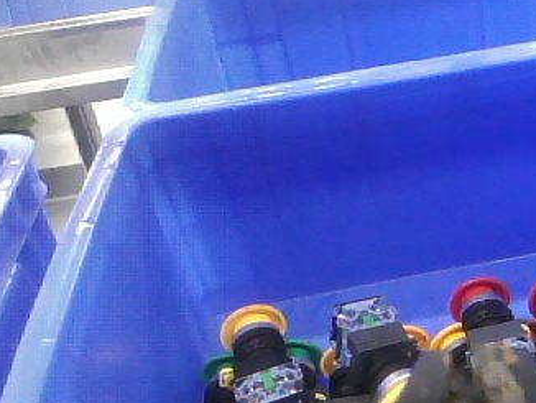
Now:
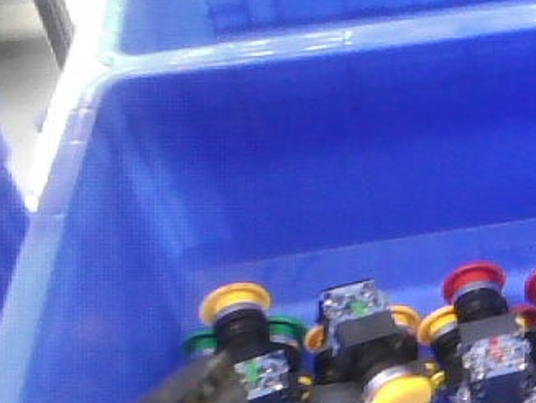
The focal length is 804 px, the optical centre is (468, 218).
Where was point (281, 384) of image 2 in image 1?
[297, 389]
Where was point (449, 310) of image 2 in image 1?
[458, 326]
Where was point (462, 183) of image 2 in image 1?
[468, 216]
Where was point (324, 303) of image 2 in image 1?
[337, 318]
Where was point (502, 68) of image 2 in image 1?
[497, 99]
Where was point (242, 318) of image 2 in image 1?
[260, 335]
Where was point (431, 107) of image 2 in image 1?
[434, 140]
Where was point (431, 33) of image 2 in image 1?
[430, 69]
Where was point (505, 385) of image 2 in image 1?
hidden
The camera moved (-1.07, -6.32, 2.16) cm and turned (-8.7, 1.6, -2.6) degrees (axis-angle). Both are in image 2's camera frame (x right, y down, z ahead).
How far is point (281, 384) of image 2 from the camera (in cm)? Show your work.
In image 1: (297, 389)
Lens distortion: small
With the camera's turn undone = (297, 389) rotated by (8.7, -1.6, 2.6) degrees = (272, 257)
Parallax in y = 257 - 384 = -127 px
Pixels from centre = 257 - 218 = 39 px
Depth = (focal length · move down - pixels from centre · move ahead) / parallax = (804 · (-6.32) - 39 · 2.16) / (-127) = (-5081.28 - 84.24) / (-127) = -5165.52 / (-127) = 40.7 cm
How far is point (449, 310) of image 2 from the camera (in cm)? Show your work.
In image 1: (458, 326)
Lens distortion: small
With the camera's turn undone = (458, 326) rotated by (8.7, -1.6, 2.6) degrees = (434, 202)
Parallax in y = 202 - 310 = -108 px
Pixels from centre = 202 - 218 = -16 px
Depth = (focal length · move down - pixels from centre · move ahead) / parallax = (804 · (-6.32) - (-16) · 2.16) / (-108) = (-5081.28 - (-34.56)) / (-108) = -5046.72 / (-108) = 46.7 cm
